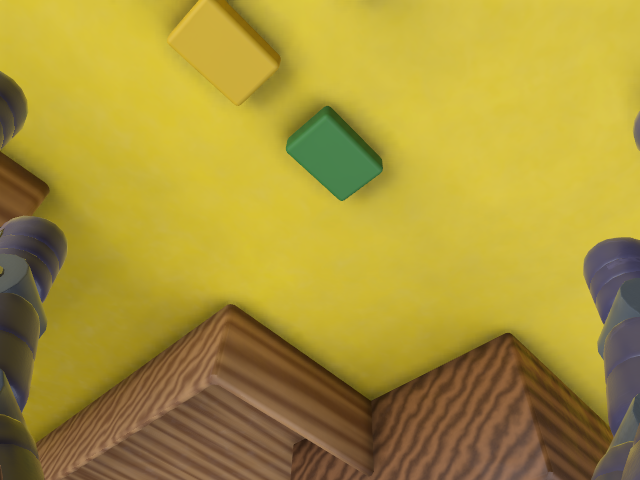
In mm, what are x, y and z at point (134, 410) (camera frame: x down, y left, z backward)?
(339, 369, -1084)

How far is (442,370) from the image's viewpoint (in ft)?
3.78

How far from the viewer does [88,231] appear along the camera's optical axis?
97.7cm

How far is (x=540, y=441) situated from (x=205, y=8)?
2.746 ft

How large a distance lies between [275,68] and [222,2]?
4.12 inches

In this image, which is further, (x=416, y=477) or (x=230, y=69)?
(x=416, y=477)

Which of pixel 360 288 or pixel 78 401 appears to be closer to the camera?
pixel 360 288

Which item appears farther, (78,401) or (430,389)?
(78,401)

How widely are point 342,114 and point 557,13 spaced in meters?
0.32

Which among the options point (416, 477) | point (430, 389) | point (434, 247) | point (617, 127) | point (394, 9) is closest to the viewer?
point (394, 9)

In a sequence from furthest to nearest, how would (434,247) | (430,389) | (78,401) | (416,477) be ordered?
(78,401) → (430,389) → (416,477) → (434,247)

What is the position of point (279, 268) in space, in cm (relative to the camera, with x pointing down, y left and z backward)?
(5.3, 7.5, -101.3)

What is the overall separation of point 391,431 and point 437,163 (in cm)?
60.1

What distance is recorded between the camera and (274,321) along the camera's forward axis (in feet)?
3.62

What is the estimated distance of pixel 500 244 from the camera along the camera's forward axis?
956 millimetres

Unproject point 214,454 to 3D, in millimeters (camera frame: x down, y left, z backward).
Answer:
(552, 272, -1403)

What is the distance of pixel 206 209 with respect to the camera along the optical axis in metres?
0.94

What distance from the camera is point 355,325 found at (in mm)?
1101

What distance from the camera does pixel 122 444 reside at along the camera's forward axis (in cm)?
139.1

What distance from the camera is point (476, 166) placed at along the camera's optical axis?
2.823 feet

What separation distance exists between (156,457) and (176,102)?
3.308ft

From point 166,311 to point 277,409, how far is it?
0.989 feet

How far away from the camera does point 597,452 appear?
1.09 m
